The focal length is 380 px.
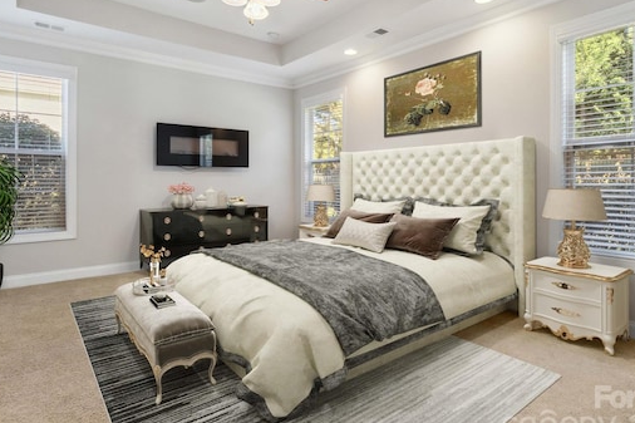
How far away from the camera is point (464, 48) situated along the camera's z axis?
382 cm

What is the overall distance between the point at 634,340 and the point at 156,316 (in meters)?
3.31

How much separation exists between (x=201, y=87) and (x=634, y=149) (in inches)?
192

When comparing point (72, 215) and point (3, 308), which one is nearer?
point (3, 308)

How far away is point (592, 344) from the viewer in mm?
2757

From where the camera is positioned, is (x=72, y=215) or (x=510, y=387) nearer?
(x=510, y=387)

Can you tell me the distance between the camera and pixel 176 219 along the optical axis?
15.6 ft

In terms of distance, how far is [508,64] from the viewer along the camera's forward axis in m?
3.48

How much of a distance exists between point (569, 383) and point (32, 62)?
5634mm

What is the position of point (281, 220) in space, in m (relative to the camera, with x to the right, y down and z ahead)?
(-0.58, 0.13, 6.23)

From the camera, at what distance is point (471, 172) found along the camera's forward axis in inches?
144

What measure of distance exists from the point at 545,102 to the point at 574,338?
75.3 inches

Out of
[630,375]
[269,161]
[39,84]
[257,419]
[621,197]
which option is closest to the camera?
[257,419]

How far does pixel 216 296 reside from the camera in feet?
8.16

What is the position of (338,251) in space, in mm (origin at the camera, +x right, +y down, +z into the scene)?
(179, 338, 3300)

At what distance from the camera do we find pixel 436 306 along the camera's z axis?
2.58 m

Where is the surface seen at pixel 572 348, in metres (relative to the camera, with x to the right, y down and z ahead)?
(1.78, 0.95, 2.70)

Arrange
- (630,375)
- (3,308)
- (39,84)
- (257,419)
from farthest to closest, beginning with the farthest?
1. (39,84)
2. (3,308)
3. (630,375)
4. (257,419)

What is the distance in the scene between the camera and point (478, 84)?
12.2 ft

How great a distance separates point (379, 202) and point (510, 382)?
7.60 feet

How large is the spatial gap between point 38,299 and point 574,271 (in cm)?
471

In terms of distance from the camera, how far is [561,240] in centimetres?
321
